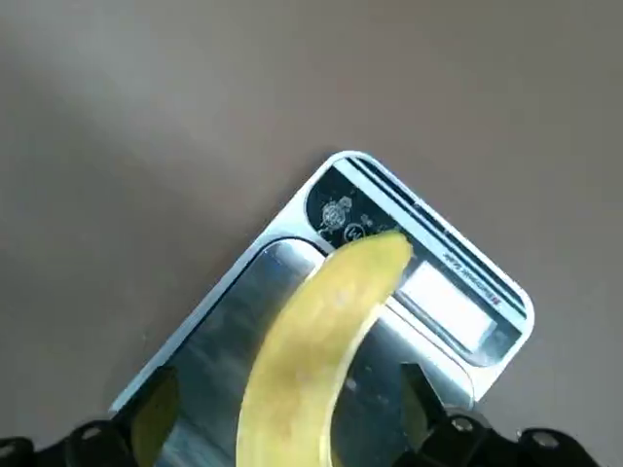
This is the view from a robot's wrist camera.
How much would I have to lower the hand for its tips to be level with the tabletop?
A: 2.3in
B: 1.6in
A
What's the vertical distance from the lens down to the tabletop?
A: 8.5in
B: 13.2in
A
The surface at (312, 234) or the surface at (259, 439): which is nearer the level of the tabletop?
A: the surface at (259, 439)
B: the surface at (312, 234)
B
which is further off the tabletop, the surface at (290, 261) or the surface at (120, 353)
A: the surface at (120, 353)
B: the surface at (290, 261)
B
